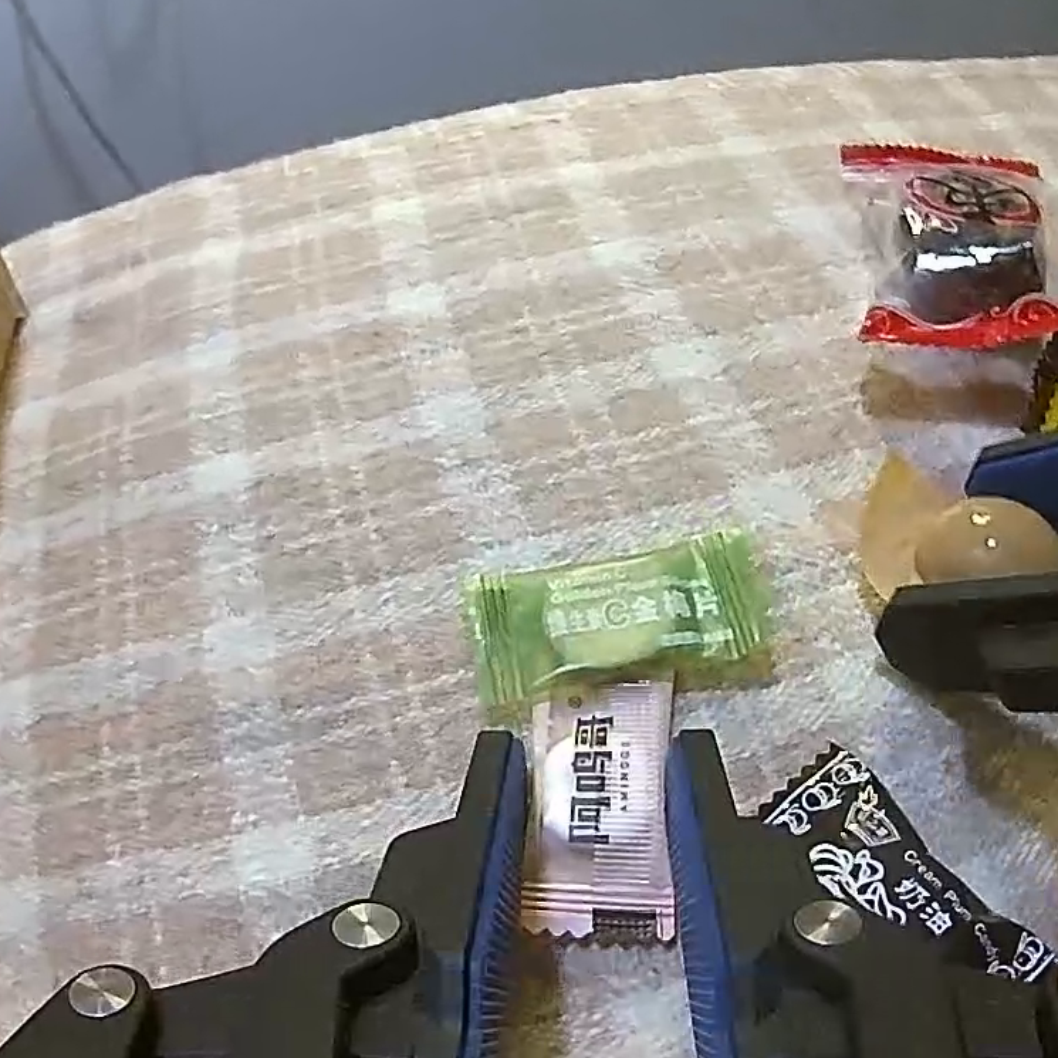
### Looking at the frame, which way is the red-ended snack bag located at x=955, y=227 from the green candy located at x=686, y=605, up or down?
up

### To get the green candy over to the red-ended snack bag located at x=955, y=227, would it have to go right or left in the image?
right

